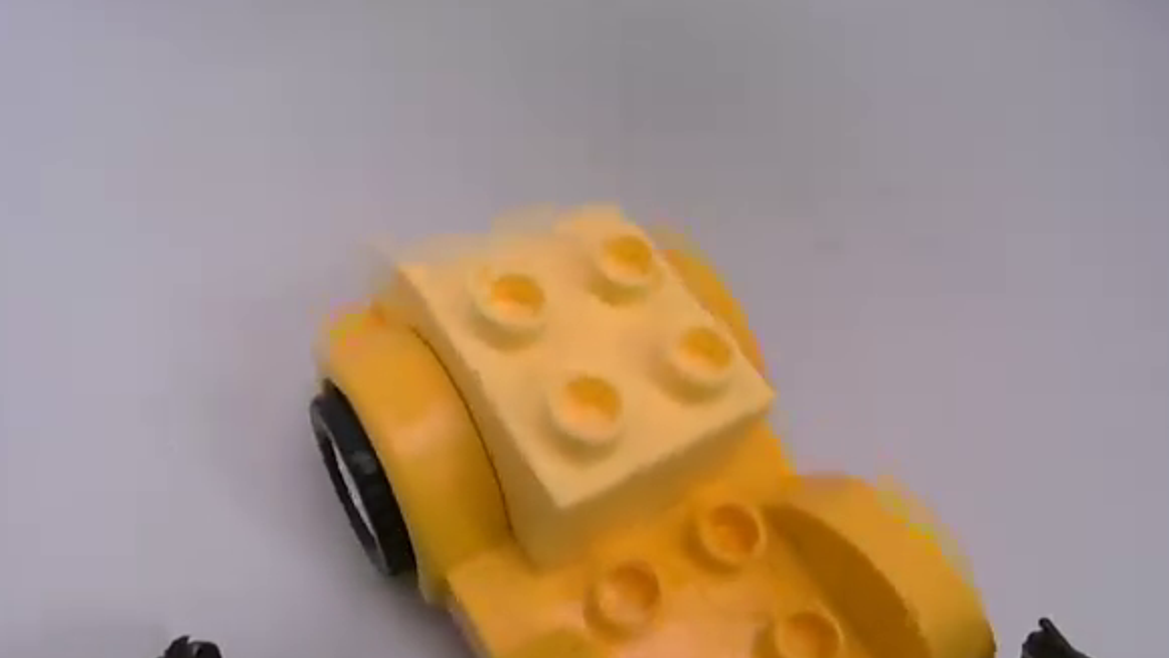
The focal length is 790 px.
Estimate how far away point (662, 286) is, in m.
0.103
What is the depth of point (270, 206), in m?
0.145
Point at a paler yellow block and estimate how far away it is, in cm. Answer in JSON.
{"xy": [578, 385], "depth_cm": 9.1}
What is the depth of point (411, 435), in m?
0.092
